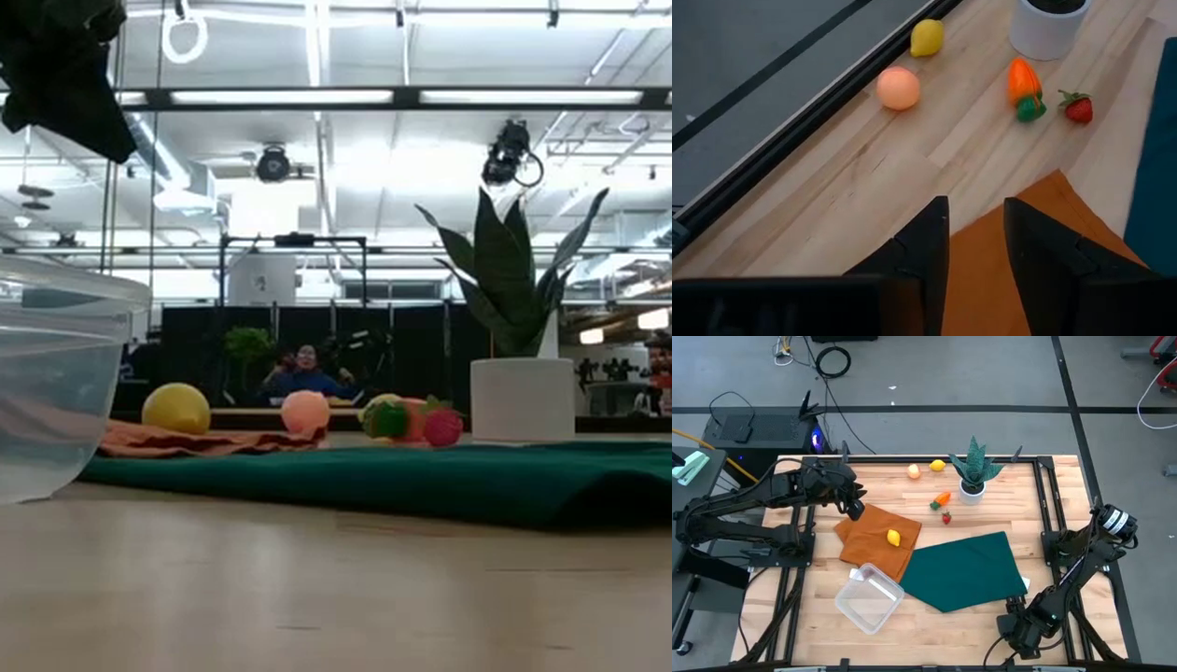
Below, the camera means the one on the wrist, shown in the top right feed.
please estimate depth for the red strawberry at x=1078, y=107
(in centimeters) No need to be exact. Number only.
39
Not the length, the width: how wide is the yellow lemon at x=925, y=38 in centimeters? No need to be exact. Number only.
4
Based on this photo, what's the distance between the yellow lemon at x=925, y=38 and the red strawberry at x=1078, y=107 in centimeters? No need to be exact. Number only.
22
